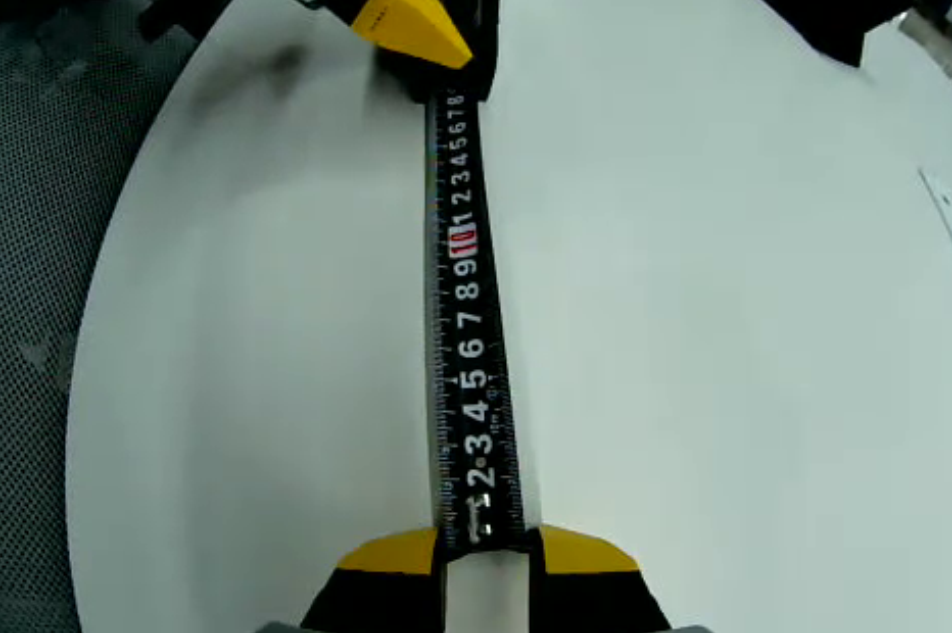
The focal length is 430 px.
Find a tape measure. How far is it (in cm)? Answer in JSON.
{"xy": [481, 519], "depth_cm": 10.8}
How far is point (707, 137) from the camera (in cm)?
18.9
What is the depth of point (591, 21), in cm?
22.3
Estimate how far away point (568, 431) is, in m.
0.139
